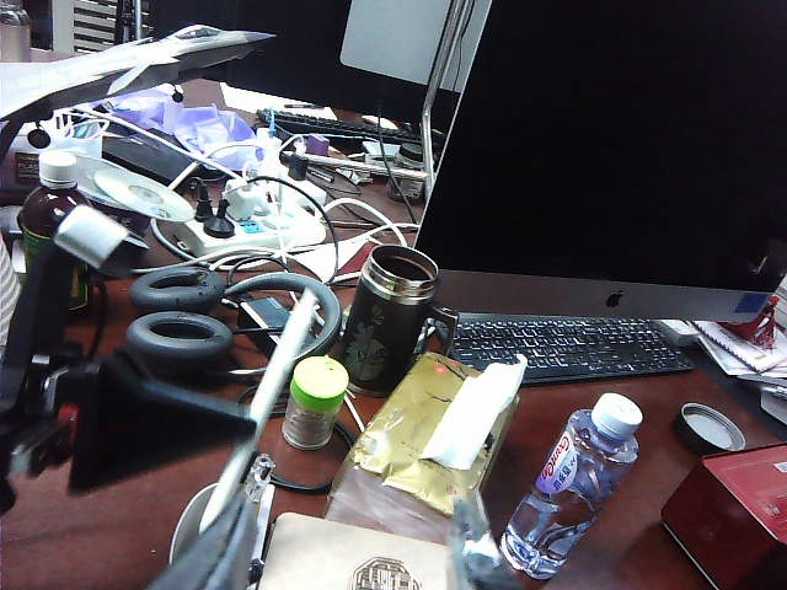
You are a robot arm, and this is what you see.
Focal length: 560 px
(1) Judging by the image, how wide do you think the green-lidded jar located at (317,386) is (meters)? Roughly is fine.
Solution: approx. 0.05 meters
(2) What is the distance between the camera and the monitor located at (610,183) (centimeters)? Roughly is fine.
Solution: approx. 66 centimeters
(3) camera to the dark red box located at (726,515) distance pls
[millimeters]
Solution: approx. 514 millimeters
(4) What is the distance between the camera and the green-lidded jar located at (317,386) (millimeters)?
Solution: approx. 502 millimeters
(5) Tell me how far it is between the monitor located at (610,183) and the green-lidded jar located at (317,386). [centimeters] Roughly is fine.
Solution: approx. 42 centimeters
